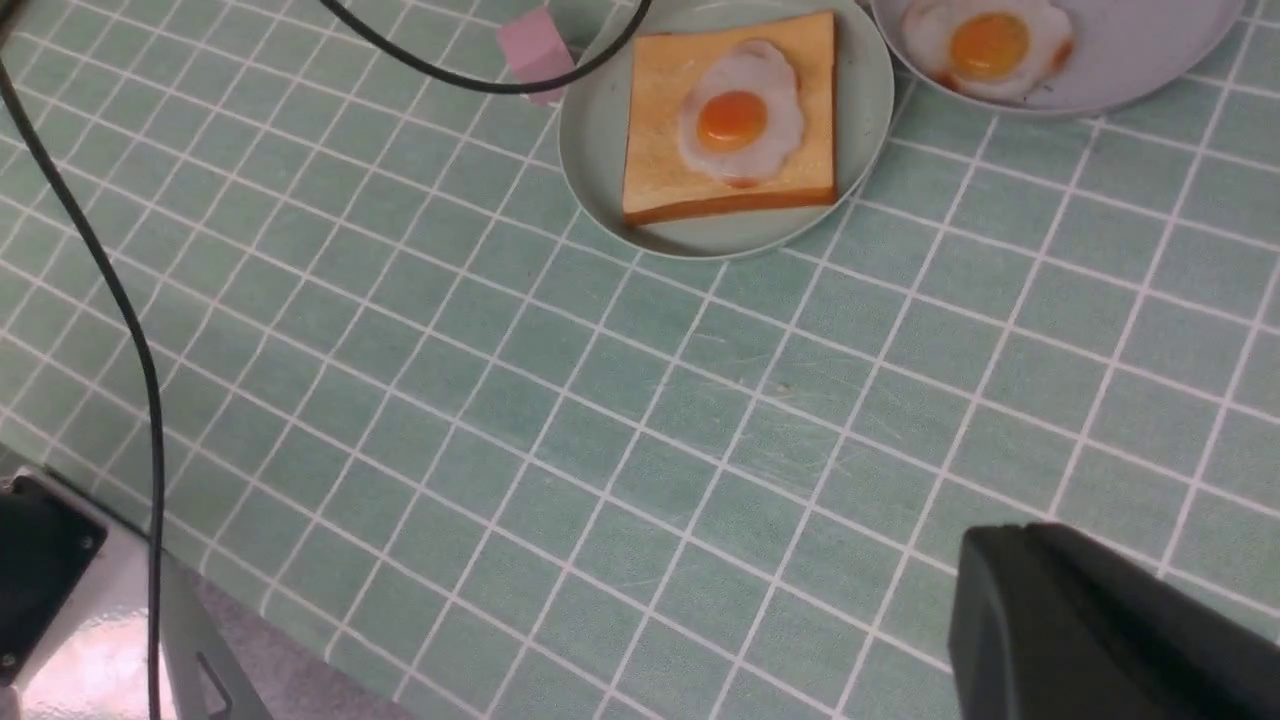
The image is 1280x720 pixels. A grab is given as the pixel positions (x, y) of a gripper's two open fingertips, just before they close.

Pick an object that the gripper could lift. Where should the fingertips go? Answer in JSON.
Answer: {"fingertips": [[4, 279], [76, 138]]}

